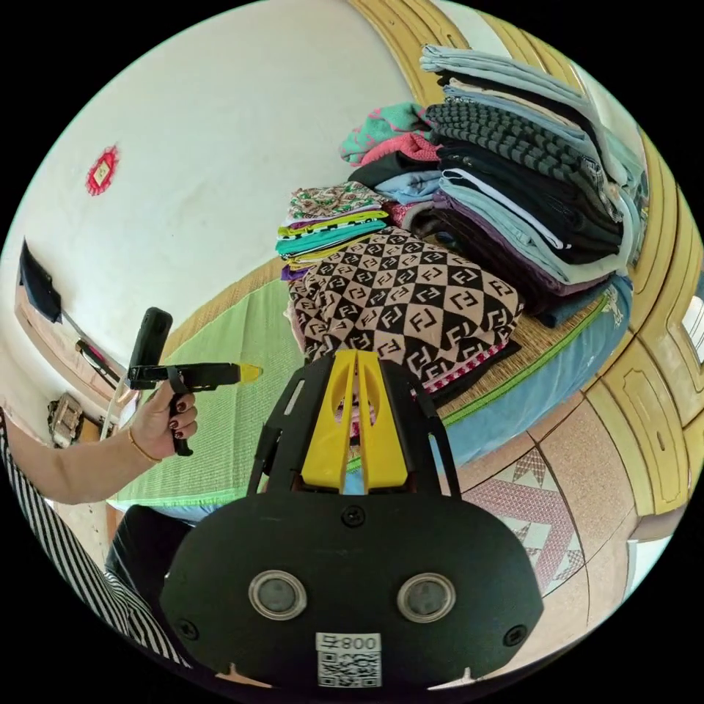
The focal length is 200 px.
Of the two, the spot at (475, 334) and the spot at (510, 428), the one nearest the camera is the spot at (475, 334).
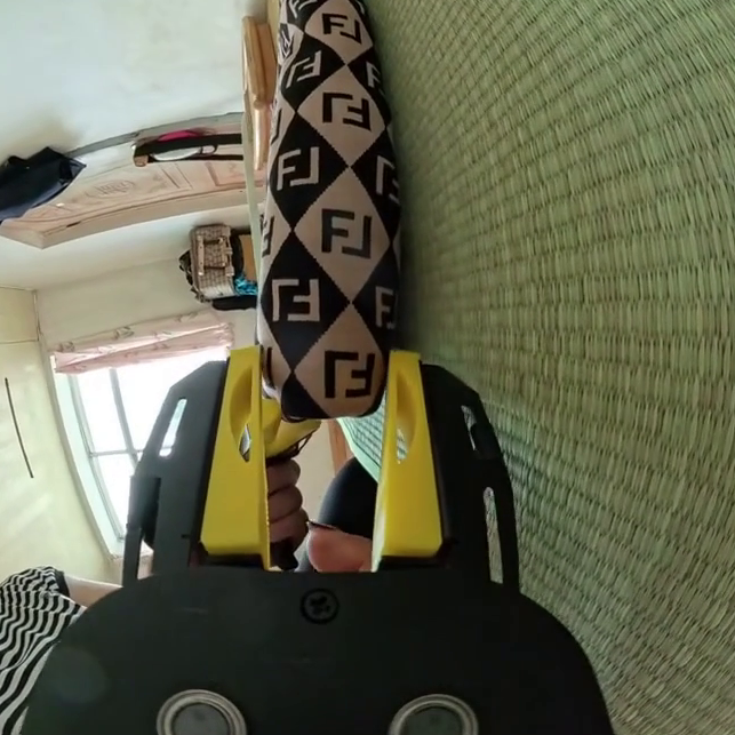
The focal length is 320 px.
Of the two, the spot at (102, 185) and the spot at (77, 421), the one nearest the camera is the spot at (102, 185).
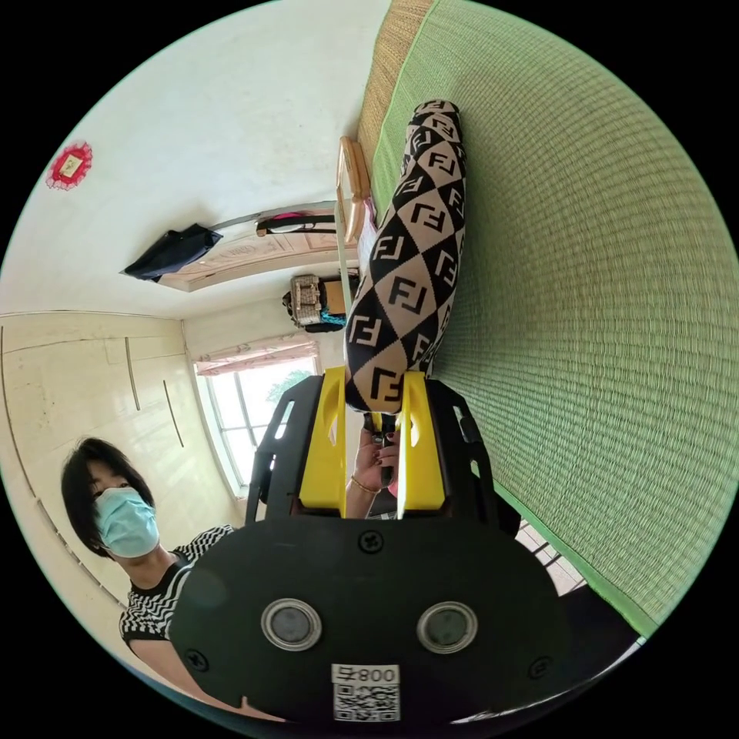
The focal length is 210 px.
Of the two, the spot at (262, 379) and the spot at (315, 259), the one nearest the camera is the spot at (315, 259).
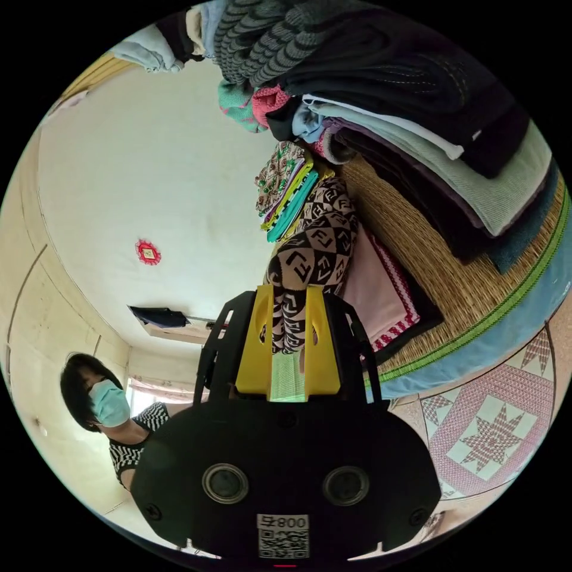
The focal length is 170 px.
Of the two, the spot at (186, 391) and the spot at (180, 282), the one nearest the camera is the spot at (180, 282).
